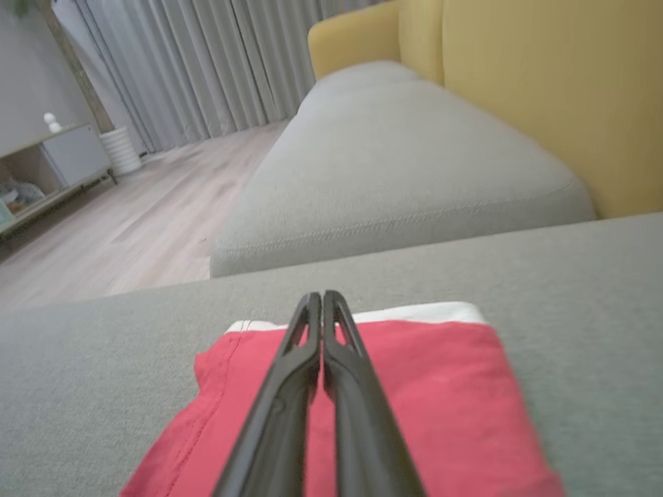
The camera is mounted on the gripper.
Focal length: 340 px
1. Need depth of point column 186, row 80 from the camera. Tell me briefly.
It's 329.3 centimeters away.
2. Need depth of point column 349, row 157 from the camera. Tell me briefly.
It's 62.2 centimeters away.
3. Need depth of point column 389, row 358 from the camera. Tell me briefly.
It's 16.0 centimeters away.
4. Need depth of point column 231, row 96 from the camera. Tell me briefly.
It's 335.6 centimeters away.
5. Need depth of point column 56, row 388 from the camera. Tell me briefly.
It's 24.4 centimeters away.
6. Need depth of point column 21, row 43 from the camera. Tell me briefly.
It's 242.7 centimeters away.
